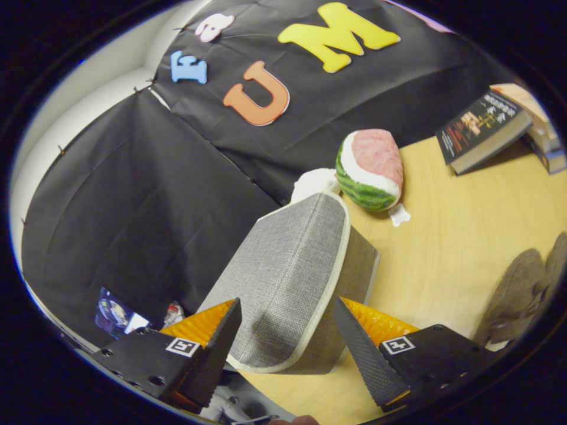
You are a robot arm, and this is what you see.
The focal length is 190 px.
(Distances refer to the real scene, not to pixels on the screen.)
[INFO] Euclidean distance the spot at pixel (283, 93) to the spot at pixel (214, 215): 31.7 inches
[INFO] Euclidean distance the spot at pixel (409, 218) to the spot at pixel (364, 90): 20.4 inches
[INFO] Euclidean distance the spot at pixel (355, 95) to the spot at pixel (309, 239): 25.0 inches
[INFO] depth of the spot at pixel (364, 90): 18.6 inches
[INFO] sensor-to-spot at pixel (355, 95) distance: 19.9 inches
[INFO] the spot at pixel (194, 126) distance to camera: 39.4 inches
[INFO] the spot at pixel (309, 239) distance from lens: 7.3 inches
